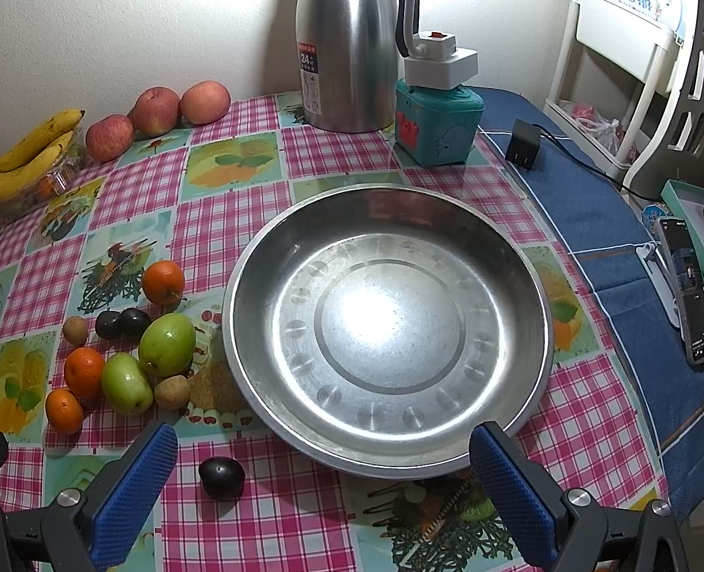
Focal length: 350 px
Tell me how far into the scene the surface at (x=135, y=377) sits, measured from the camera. Around 19.3 cm
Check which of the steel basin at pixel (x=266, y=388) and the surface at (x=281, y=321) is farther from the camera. The surface at (x=281, y=321)
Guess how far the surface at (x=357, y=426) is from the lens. Around 21.2 cm
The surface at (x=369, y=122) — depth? Around 40.7 cm
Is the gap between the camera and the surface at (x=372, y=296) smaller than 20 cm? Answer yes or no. No
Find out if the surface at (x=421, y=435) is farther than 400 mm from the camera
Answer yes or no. No
